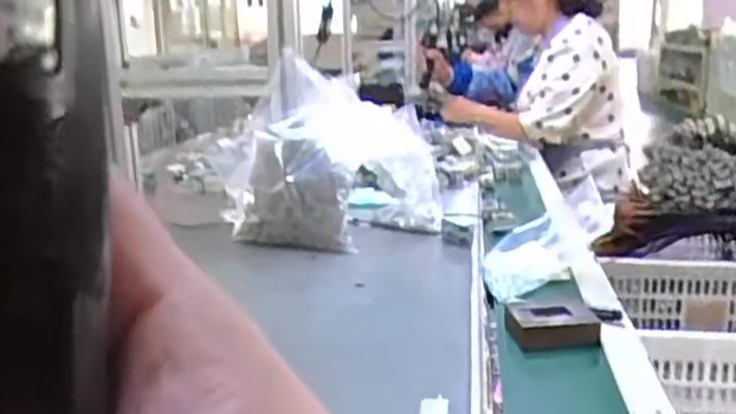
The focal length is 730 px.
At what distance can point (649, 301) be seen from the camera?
1.346 metres

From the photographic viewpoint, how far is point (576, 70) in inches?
67.27

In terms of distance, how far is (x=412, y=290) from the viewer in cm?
76.4

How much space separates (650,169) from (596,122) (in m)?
0.847

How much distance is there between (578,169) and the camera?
1730 millimetres

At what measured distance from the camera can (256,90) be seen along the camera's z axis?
37.41 inches

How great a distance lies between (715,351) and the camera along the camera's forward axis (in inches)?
39.74

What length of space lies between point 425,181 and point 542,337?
40.6 centimetres

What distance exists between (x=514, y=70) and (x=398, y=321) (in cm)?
133.8

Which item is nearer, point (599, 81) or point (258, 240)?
point (258, 240)

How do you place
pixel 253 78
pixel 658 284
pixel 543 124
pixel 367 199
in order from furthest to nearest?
pixel 543 124 > pixel 658 284 > pixel 367 199 > pixel 253 78

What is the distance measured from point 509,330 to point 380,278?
15.9 centimetres

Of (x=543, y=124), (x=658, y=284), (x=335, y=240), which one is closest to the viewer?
(x=335, y=240)

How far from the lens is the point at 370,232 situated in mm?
946

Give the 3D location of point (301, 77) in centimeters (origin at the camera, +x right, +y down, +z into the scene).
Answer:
(-8.6, -16.7, 93.6)

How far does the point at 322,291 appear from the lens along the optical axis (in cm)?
75.3

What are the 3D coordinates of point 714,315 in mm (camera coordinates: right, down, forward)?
(636, 199, 1338)

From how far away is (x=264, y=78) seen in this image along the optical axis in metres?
0.958

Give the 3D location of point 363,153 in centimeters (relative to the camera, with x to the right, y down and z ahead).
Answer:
(-0.6, -8.3, 112.8)

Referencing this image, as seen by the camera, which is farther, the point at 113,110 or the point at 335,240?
the point at 113,110

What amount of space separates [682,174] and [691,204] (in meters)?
0.152

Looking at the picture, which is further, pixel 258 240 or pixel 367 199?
pixel 367 199

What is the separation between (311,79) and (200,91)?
0.163 meters
